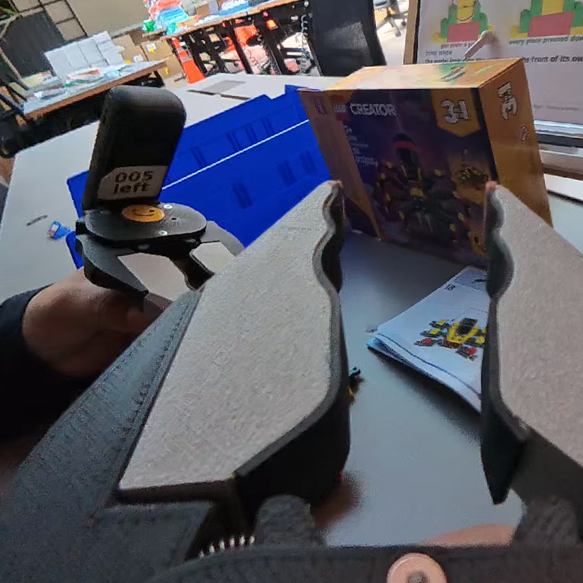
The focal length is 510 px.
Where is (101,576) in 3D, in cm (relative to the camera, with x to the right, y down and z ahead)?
(-1.8, 2.9, 6.4)

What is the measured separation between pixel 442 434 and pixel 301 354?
209 millimetres

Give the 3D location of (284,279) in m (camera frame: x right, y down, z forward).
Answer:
(0.000, -0.003, 0.100)

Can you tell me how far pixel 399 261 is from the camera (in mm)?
413

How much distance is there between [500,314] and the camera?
84 millimetres

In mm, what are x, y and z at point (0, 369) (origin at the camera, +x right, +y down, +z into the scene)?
(-194, 50, 430)

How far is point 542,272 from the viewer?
9.0 cm

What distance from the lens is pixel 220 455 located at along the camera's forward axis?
0.073 meters

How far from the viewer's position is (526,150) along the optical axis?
0.951 ft

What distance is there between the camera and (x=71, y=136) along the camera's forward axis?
1.751 meters

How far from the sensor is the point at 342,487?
0.272 m

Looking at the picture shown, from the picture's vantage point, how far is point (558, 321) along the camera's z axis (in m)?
0.080

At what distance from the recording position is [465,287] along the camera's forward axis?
1.130 feet
